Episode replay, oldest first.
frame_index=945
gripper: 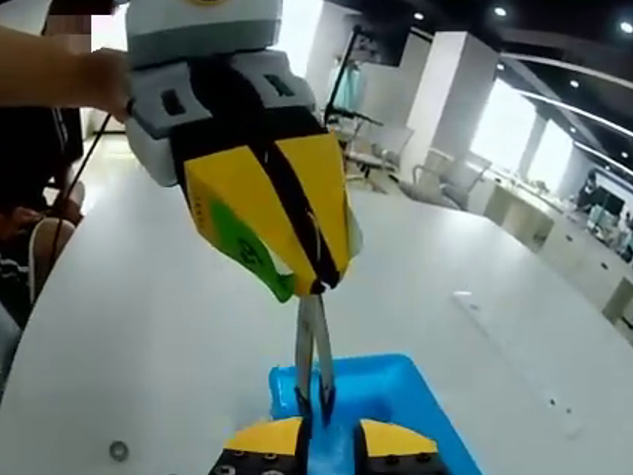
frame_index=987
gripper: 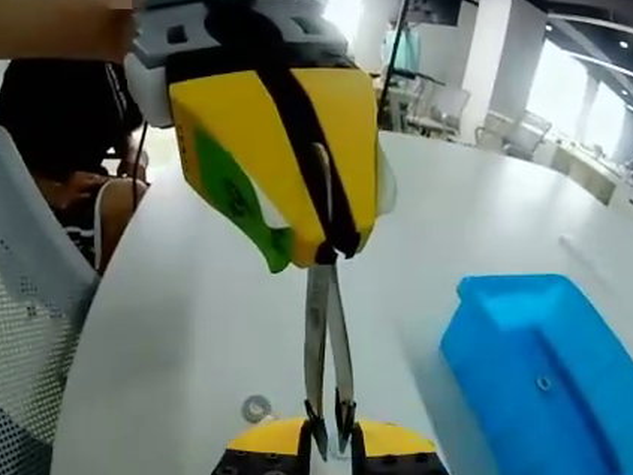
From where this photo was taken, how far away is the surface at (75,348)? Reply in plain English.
Close to 0.5 ft.
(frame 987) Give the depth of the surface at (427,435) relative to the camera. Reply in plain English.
Somewhere near 0.5 ft.
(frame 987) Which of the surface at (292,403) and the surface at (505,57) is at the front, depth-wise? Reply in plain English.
The surface at (292,403) is the nearer one.
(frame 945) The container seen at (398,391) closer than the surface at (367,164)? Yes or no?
yes
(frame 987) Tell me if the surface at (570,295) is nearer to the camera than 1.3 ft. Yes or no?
yes
